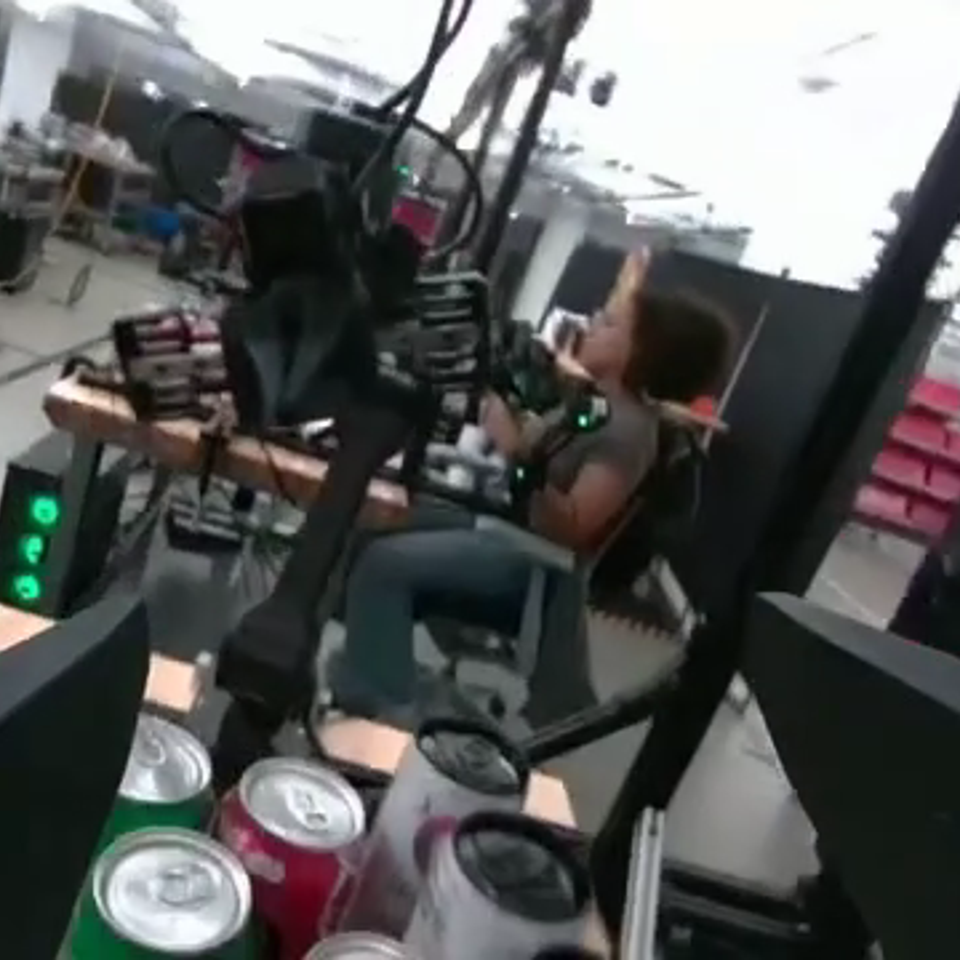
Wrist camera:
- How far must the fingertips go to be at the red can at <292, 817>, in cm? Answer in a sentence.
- The red can at <292, 817> lies roughly 27.8cm from the fingertips.
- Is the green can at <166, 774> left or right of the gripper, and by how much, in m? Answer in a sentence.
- Lining my fingers up with the green can at <166, 774> takes a sideways move of 0.096m left.
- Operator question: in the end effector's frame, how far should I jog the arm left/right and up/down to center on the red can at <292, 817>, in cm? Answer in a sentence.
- To center the red can at <292, 817> on the tool axis, the gripper moves 4.6cm left and 19.5cm down.
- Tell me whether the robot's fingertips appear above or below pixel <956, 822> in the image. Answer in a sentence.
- The robot's fingertips appear above pixel <956, 822> in the image.
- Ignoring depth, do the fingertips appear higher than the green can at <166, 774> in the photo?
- Yes.
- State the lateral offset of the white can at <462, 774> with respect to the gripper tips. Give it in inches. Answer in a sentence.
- The lateral shift required before the jaws line up with the white can at <462, 774> is 1.0in right.
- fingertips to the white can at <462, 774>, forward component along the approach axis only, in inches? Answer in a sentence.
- In the pointing direction, the distance still to close between the jaws and the white can at <462, 774> is 8.1in.
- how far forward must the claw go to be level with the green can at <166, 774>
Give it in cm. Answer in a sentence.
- The approach-axis offset between the TCP and the green can at <166, 774> is 19.2cm.
